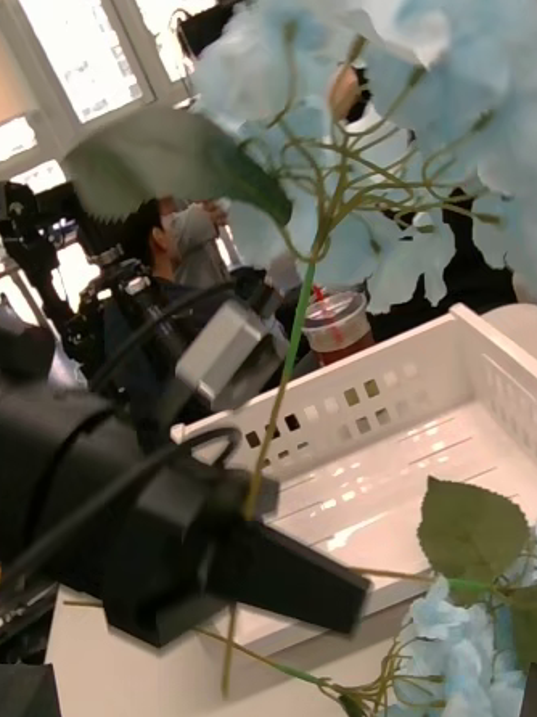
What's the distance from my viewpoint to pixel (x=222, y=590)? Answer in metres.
0.253 meters
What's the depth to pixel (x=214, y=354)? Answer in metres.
0.267 meters
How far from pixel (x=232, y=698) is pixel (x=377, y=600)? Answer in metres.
0.150 meters
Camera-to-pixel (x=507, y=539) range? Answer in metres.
0.486 meters
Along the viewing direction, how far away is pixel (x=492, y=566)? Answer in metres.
0.471 meters
